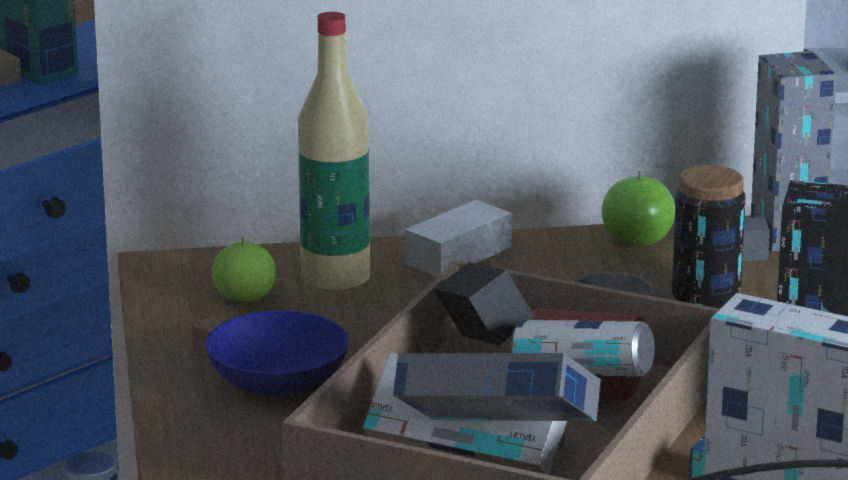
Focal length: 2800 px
the bottle at <333, 169> depth estimate (m) = 2.99
the can at <590, 344> z distance from camera (m) = 2.71
estimated depth of the jar at <708, 235> (m) = 2.96
the box at <497, 386> ↔ the jar at <708, 235> distance (m) = 0.49
distance the can at <590, 344> to the bottle at <333, 169> (m) = 0.42
depth of the box at <497, 386> (m) = 2.55
the point at <682, 281> distance from the point at <275, 345> (m) = 0.45
